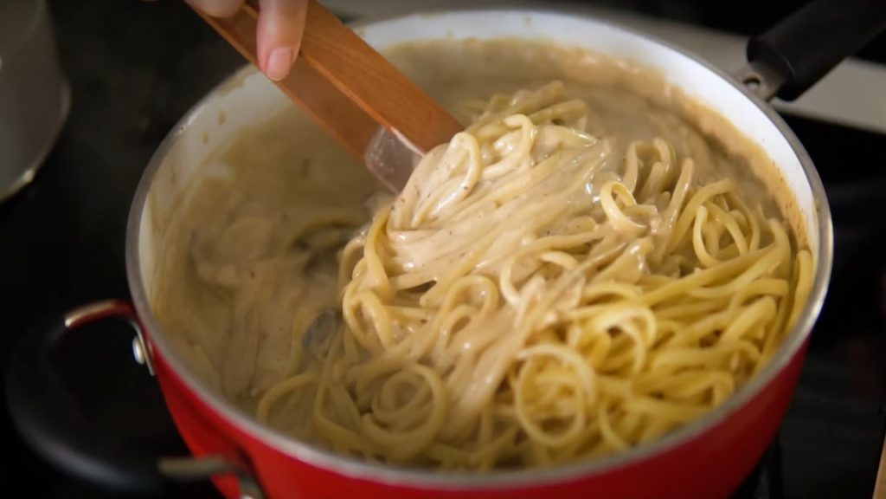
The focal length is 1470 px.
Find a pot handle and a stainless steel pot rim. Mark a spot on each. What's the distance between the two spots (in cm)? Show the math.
Pot handle: pixel (75, 428), depth ≈ 52.6 cm
Stainless steel pot rim: pixel (498, 476), depth ≈ 49.7 cm
Difference in the image plane ≈ 15.0 cm
Depth difference = 52.6 - 49.7 = 2.9 cm
Straight-line distance = √(difference in the image plane² + depth difference²) = √(15.0² + 2.9²) = 15.3 cm
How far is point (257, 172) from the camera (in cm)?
71.1
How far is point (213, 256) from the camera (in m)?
0.671
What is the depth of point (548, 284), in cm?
60.8
